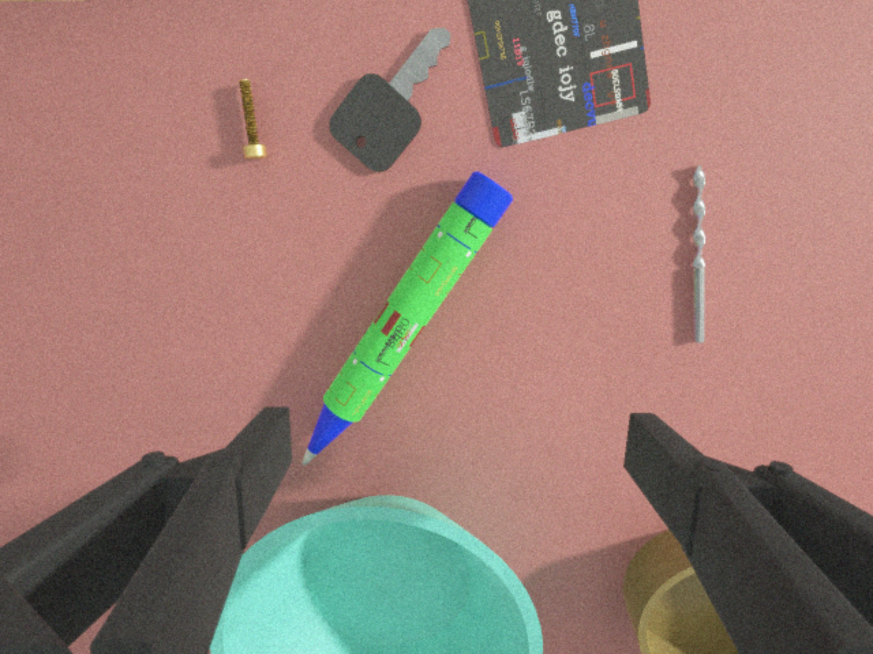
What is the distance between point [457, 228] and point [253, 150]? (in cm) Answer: 7.5
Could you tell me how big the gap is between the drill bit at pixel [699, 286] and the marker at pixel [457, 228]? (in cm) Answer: 6.4
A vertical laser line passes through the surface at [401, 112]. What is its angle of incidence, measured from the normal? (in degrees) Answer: 0
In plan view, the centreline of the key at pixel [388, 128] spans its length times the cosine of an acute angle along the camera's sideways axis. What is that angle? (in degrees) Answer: 49
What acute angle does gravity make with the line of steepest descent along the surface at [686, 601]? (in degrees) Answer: 90
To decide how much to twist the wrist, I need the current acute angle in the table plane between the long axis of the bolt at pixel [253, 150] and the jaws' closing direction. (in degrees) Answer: 85
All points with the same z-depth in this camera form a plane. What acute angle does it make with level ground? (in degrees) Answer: 14
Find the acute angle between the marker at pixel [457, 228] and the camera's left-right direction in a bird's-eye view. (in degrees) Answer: 56
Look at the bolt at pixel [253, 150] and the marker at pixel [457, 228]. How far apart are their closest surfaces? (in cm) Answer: 6.3
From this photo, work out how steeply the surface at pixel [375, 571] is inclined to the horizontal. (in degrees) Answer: 0
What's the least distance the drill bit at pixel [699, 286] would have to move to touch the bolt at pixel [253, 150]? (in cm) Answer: 14.9
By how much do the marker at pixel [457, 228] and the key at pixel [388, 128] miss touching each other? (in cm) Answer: 2.4
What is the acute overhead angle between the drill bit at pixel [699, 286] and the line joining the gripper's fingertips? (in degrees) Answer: 82
